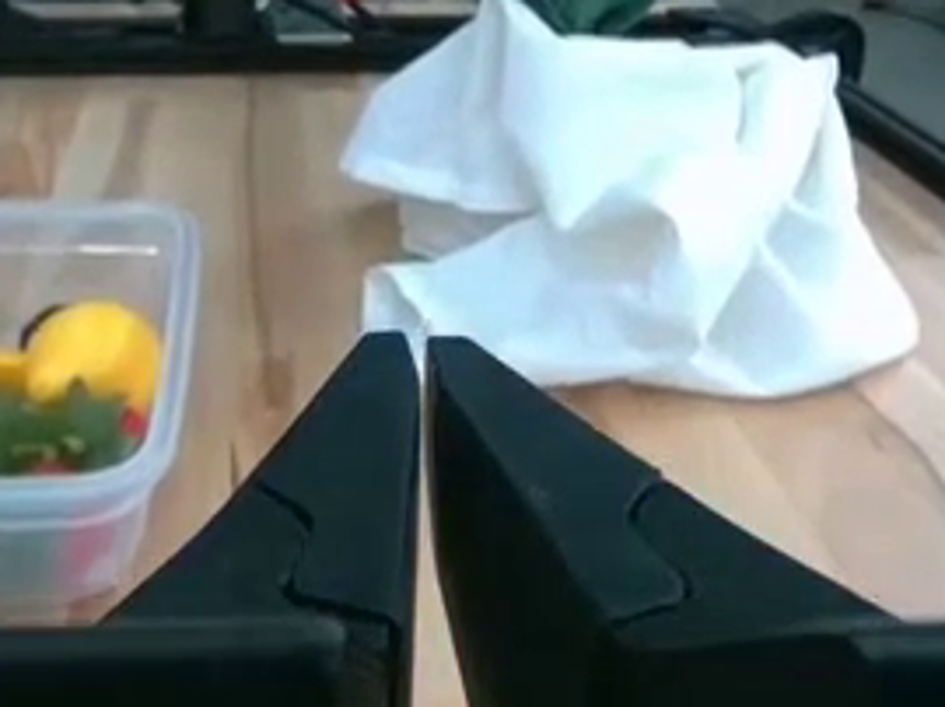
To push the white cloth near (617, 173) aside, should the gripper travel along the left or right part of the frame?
Right.

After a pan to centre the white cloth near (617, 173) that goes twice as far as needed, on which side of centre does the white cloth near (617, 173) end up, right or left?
Left.

